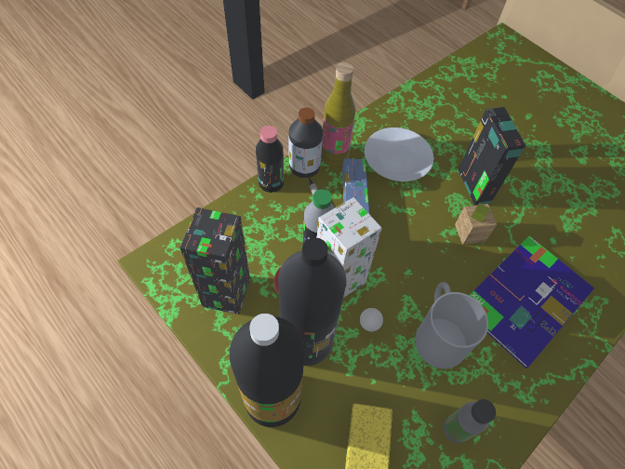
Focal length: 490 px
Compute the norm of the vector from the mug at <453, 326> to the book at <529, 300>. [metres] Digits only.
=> 0.157
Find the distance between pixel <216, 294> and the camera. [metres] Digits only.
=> 0.795
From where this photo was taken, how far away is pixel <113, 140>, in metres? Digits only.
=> 1.943
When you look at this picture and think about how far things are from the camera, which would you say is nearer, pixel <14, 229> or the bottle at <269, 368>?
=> bottle at <269, 368>
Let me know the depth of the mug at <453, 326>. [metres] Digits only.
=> 0.847
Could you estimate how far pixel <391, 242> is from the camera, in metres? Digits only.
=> 0.937
